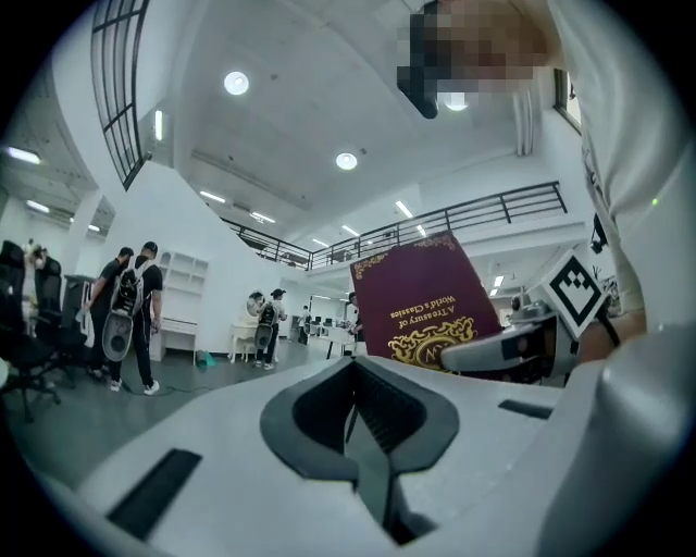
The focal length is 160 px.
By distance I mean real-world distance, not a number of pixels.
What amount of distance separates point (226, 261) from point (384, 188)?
16.877 ft

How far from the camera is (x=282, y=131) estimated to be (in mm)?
3693

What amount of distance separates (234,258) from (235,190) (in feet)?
16.528

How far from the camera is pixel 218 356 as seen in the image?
105.03 inches

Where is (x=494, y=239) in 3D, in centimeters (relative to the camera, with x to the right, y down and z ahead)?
(265.9, -69.1, 243.7)

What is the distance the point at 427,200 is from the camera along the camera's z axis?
4.047m

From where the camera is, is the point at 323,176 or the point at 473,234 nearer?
the point at 473,234

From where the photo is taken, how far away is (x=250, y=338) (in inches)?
115.85

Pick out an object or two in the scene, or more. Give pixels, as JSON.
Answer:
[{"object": "book", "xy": [419, 305]}]

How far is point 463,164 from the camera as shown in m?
3.298

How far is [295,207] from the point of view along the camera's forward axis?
6988mm

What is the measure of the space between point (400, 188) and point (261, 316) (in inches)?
211.37

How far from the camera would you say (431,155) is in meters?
3.809

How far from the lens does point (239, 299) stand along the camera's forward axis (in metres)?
3.201

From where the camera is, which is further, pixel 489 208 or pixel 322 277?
pixel 322 277

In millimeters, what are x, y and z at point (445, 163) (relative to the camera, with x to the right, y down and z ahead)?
(2619, -3134, 3641)

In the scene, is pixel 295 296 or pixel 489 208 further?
pixel 295 296

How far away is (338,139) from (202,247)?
448.6cm
